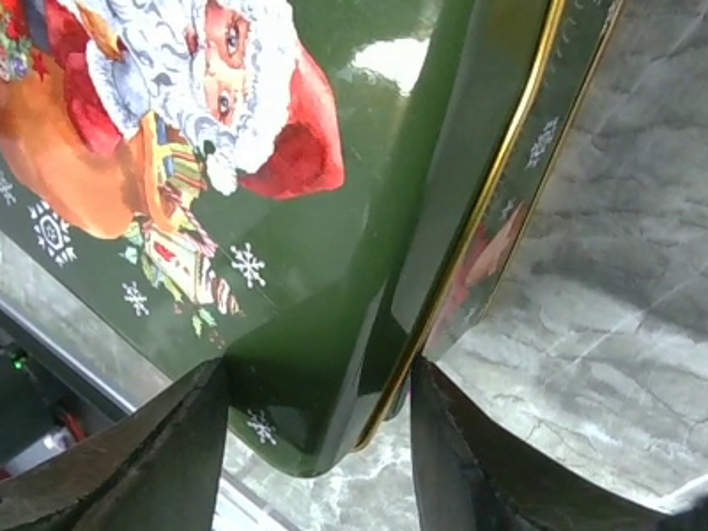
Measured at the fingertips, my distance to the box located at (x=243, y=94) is 6.6 cm.
